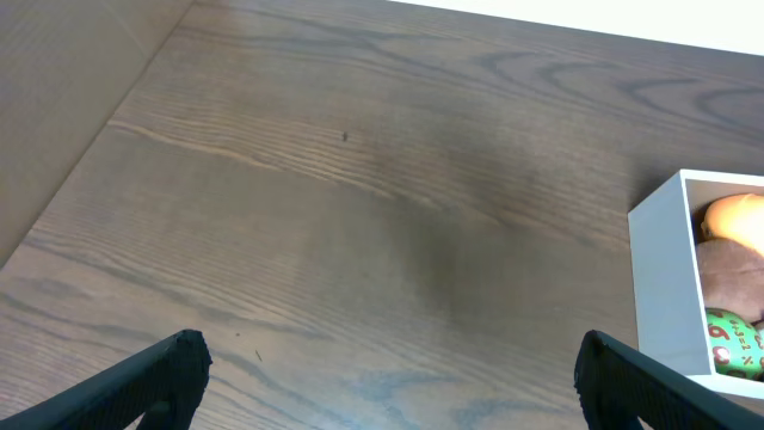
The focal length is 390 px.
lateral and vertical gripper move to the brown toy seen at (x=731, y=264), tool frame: 12.3 inches right and 4.7 inches down
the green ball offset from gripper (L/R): 11.5 inches right
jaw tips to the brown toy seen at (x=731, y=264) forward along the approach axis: 8.7 inches
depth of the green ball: 12.5 inches
